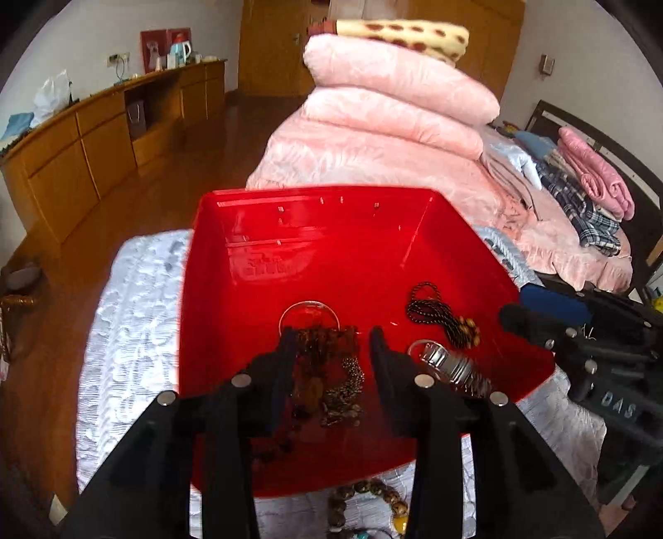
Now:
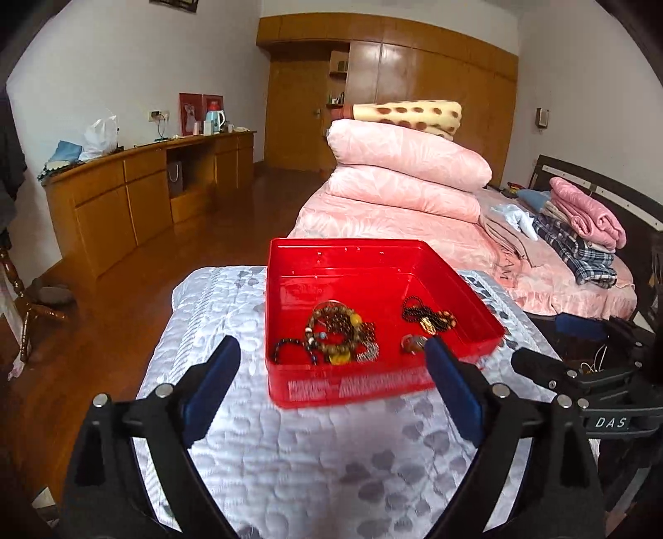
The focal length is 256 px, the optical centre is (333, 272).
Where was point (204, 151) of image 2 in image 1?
[169, 86]
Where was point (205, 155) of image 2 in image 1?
[169, 90]
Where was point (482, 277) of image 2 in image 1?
[500, 238]
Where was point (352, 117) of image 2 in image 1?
[335, 32]
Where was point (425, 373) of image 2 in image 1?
hidden
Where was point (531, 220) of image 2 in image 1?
[534, 166]
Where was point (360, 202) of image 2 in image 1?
[343, 128]
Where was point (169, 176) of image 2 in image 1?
[129, 118]
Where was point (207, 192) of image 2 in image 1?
[174, 128]
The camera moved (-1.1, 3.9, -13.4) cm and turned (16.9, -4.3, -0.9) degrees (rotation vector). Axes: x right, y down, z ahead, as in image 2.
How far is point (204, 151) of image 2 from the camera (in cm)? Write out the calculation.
In image 1: (169, 86)
Lens distortion: too large to triangulate
Depth by eye ≈ 180.2 cm
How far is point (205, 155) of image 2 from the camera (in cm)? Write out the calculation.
In image 1: (169, 90)
Lens distortion: too large to triangulate
Depth by eye ≈ 182.1 cm
